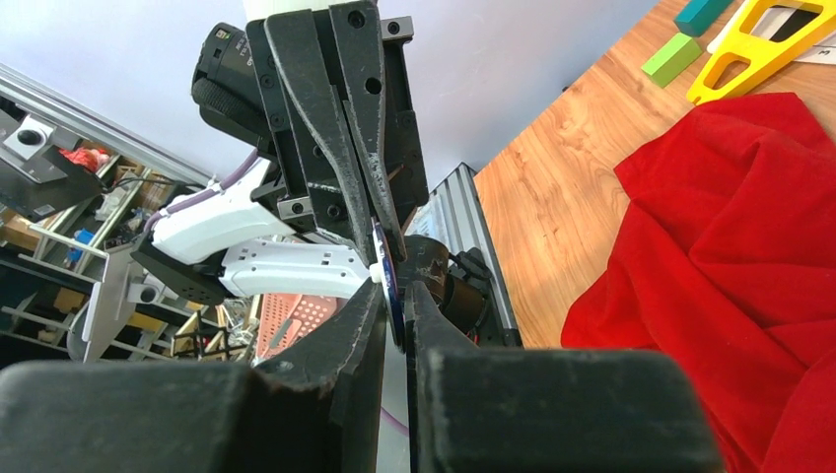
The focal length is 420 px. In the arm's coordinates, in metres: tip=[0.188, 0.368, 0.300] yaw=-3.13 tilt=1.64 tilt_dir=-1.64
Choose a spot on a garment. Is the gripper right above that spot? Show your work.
Garment: at (712, 293)
Spot straight below the gripper: (731, 465)
Offset right in the picture ≈ 0.052 m (measured parallel to the ground, though from here the point appears left of the landing spot)
Offset up in the picture ≈ 0.089 m
Picture right, in the arm's axes = (cos(yaw), sin(yaw)) = (cos(-3.13), sin(-3.13)) = (-1.000, -0.012)
Picture up, in the arm's axes = (-sin(yaw), cos(yaw)) = (0.012, -1.000)
Move = offset right × picture right + offset up × picture up = 0.052 × (-1.000, -0.012) + 0.089 × (0.012, -1.000) = (-0.051, -0.090) m
New position = tip + move = (0.188, 0.368) + (-0.051, -0.090) = (0.137, 0.278) m
Length of the move = √((-0.051)² + (-0.090)²) = 0.103 m
Lined up (within 0.02 m)? 0.103 ≥ 0.02, so no
